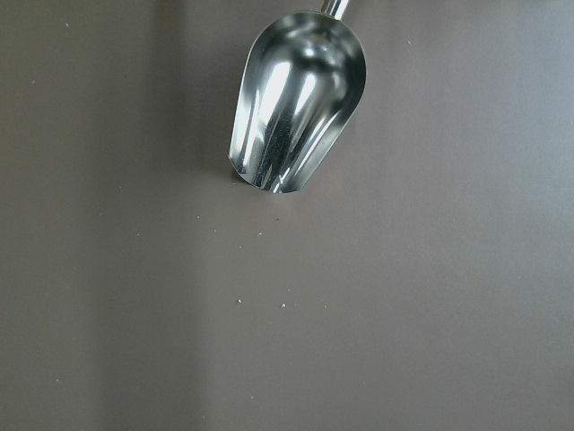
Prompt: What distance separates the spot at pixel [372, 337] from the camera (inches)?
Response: 14.9 inches

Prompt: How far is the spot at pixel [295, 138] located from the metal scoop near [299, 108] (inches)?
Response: 1.0 inches

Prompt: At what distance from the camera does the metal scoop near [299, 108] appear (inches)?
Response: 13.7 inches

